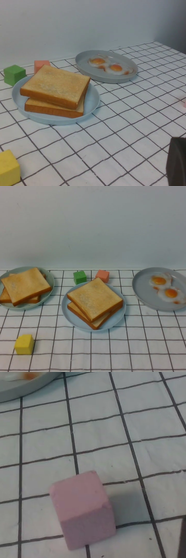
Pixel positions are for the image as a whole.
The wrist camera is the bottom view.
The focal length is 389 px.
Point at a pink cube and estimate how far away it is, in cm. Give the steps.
Position in the image: (85, 509)
Edges: (72, 476), (95, 542)
Apparent span = √((95 − 72)² + (542 − 476)²) = 70 px
Physical span ≈ 4.7 cm
Depth = focal length × physical span ÷ apparent span = 389 × 4.7 ÷ 70 = 26.1 cm
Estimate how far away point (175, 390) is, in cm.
36.6
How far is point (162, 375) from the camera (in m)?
0.387
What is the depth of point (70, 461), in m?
0.328
